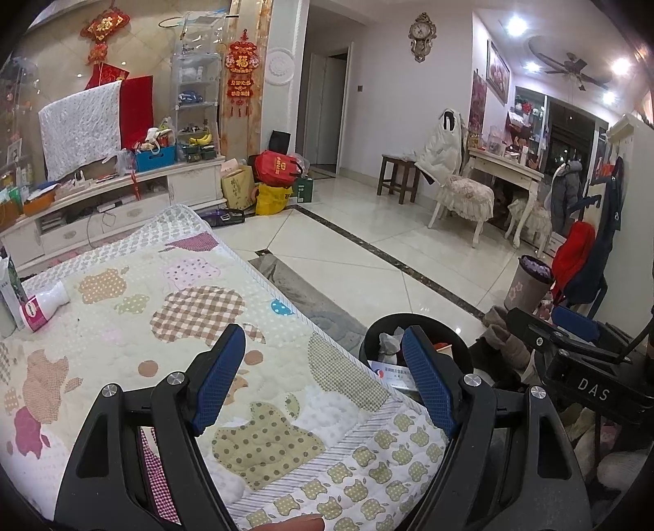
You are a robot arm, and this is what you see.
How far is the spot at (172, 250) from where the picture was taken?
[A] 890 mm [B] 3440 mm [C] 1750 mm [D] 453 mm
D
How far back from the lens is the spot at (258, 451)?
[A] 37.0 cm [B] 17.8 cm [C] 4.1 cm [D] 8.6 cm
B
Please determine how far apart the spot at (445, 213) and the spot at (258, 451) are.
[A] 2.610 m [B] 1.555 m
A
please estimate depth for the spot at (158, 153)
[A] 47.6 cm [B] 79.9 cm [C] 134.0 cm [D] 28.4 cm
C
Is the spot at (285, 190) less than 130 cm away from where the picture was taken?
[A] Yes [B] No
B
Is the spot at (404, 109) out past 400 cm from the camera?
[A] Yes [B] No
B
